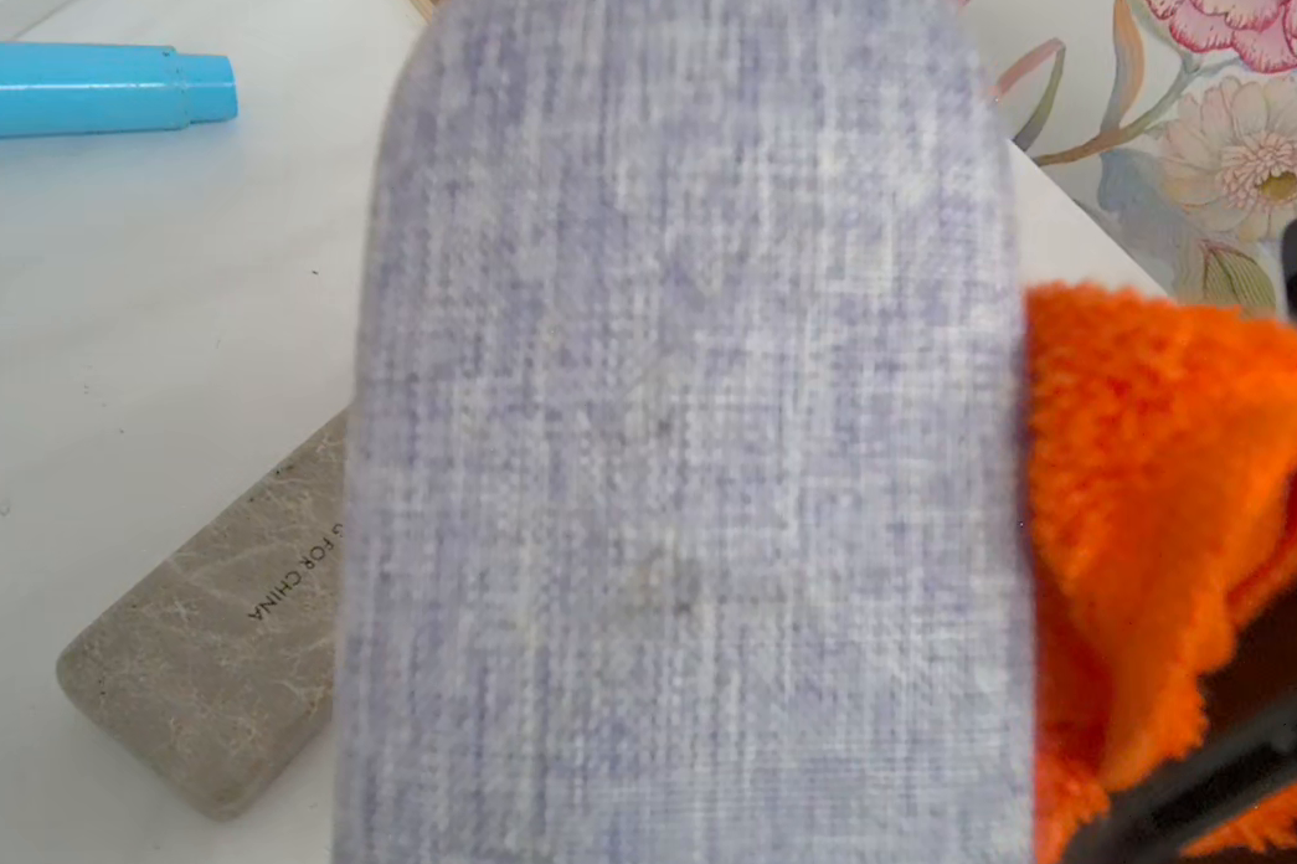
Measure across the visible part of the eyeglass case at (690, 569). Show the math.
True size ≈ 5.7 cm
Opposite edges: (345, 568), (1029, 571)
Apparent size = √((1029 − 345)² + (571 − 568)²) = 684 px
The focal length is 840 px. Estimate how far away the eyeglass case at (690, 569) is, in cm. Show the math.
Distance = focal length × true size / apparent size = 840 × 5.7 / 684 = 7.0 cm
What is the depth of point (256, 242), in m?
0.360
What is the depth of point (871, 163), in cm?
6.7
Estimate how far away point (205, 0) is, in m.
0.413
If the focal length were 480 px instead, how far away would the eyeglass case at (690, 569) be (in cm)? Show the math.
Distance = focal length × true size / apparent size = 480 × 5.7 / 684 = 4.0 cm
